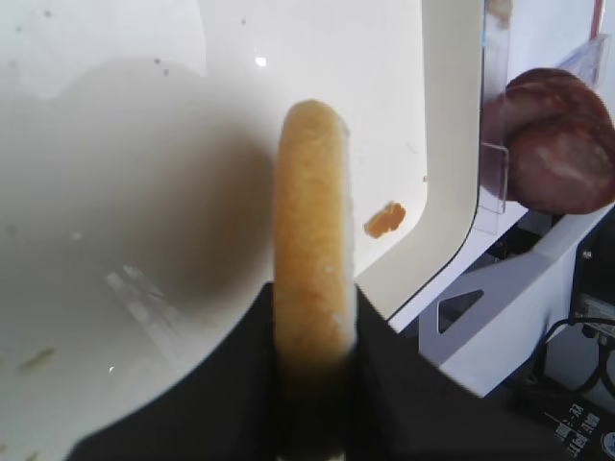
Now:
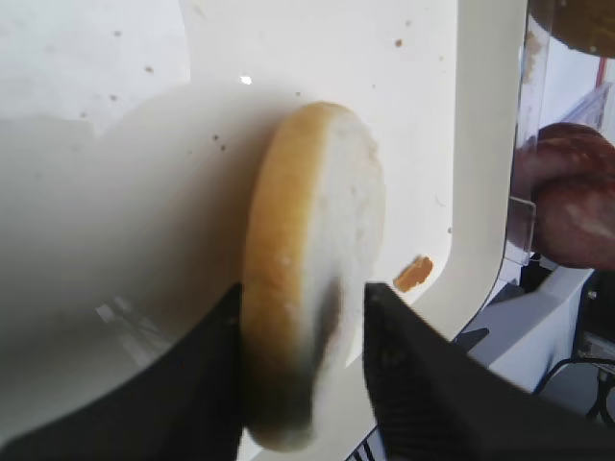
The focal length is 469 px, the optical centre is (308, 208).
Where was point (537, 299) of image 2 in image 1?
[530, 259]
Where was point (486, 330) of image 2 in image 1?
[481, 292]
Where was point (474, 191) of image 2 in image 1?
[445, 137]
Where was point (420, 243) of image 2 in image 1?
[393, 190]
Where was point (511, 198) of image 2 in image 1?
[483, 144]
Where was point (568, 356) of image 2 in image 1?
[565, 317]
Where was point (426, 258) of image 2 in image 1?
[397, 205]
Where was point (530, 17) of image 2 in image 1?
out of view
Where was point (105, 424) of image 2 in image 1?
on the gripper
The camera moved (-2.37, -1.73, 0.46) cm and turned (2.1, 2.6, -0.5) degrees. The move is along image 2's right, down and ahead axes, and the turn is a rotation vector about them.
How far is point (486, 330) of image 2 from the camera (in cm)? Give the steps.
In image 1: (481, 292)
Lens distortion: small
Corrected for the turn = (481, 292) rotated by (-2.1, -2.6, 0.5) degrees = (458, 310)
Parallax in x = 458 - 486 = -28 px
Pixels from centre = 458 - 308 = 150 px
Depth = (focal length * move right - pixels from centre * move ahead) / parallax = (469 * (-2.37) - 150 * 0.46) / (-28) = (-1111.53 - 69) / (-28) = -1180.53 / (-28) = 42.2 cm
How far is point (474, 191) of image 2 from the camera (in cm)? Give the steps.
In image 1: (445, 137)
Lens distortion: small
Corrected for the turn = (445, 137) rotated by (-2.1, -2.6, 0.5) degrees = (422, 156)
Parallax in x = 422 - 474 = -52 px
Pixels from centre = 422 - 308 = 114 px
Depth = (focal length * move right - pixels from centre * move ahead) / parallax = (469 * (-2.37) - 114 * 0.46) / (-52) = (-1111.53 - 52.44) / (-52) = -1163.97 / (-52) = 22.4 cm
